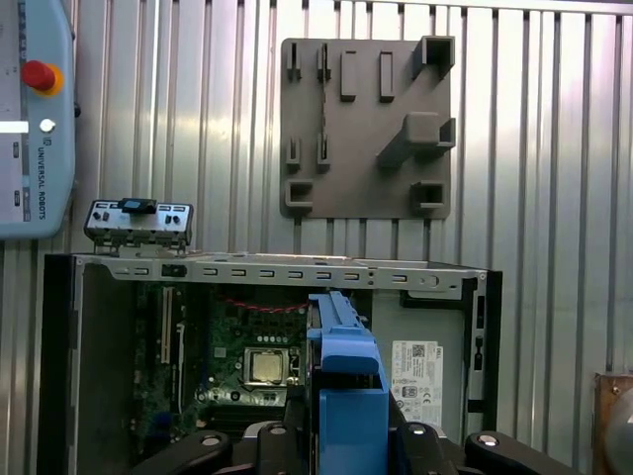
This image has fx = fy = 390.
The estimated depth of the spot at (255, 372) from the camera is 45.4cm.
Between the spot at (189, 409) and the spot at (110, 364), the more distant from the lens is the spot at (189, 409).
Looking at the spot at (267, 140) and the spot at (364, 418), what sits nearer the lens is the spot at (364, 418).
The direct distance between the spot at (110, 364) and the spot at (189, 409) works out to 11.9cm.
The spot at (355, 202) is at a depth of 47.2cm.
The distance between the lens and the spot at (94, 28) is 46.9cm.
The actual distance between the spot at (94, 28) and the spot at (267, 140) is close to 25.0cm.
